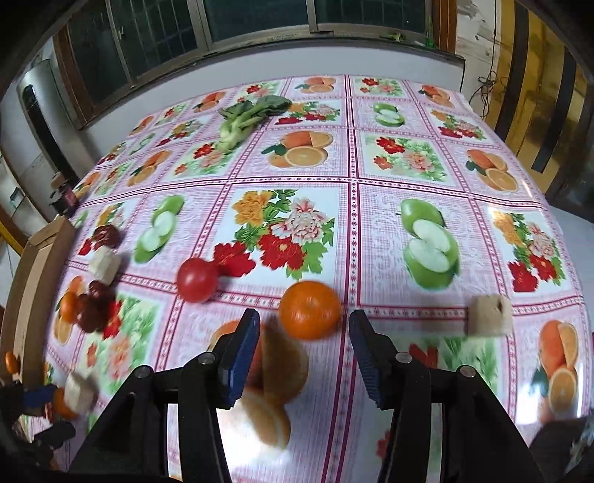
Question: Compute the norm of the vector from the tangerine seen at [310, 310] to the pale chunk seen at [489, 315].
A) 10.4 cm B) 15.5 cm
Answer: A

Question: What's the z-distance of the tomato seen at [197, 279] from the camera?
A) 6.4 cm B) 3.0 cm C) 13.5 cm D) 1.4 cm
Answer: C

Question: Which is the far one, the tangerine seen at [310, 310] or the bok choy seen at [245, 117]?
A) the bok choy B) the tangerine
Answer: A

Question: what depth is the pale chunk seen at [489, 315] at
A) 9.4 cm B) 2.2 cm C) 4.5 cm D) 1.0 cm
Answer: A

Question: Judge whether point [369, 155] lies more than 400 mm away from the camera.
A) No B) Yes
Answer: A

